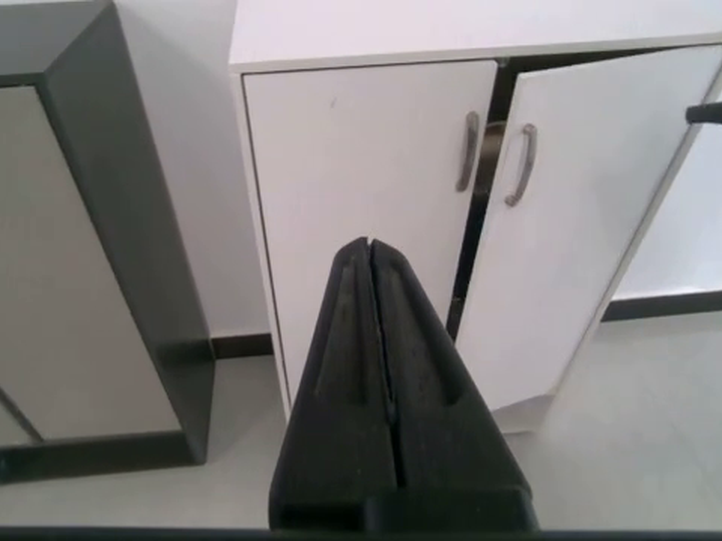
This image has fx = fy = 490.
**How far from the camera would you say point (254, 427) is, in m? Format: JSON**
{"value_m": 1.010}

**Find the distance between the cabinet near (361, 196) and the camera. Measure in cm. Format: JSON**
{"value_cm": 57.8}

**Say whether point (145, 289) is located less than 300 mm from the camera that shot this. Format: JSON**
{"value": false}

